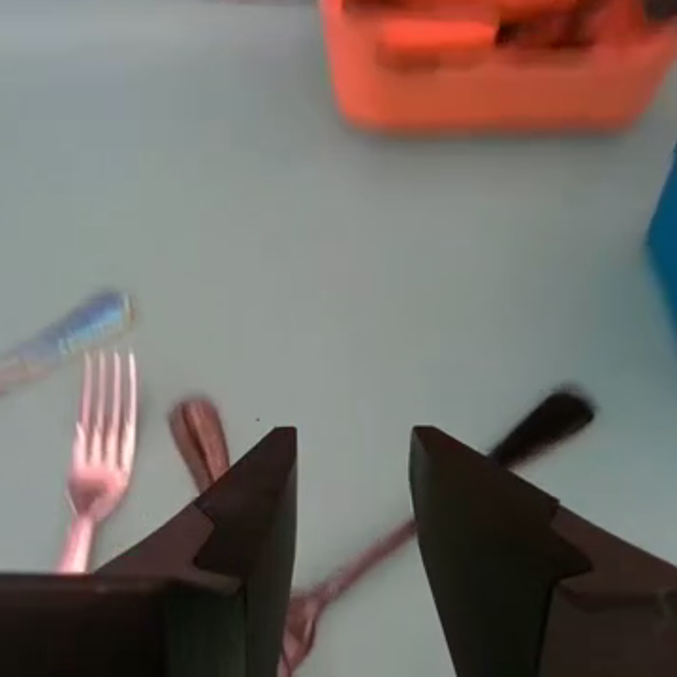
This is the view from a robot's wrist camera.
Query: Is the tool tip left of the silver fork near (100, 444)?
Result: No.
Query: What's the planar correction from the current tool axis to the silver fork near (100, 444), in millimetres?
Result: Left by 90 mm, down by 69 mm.
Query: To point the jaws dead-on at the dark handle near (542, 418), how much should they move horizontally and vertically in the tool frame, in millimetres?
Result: Right by 90 mm, down by 58 mm.
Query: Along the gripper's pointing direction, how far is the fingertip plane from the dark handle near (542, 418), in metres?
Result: 0.127 m.
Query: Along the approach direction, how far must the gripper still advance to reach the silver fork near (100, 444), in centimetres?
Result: 12.4 cm.
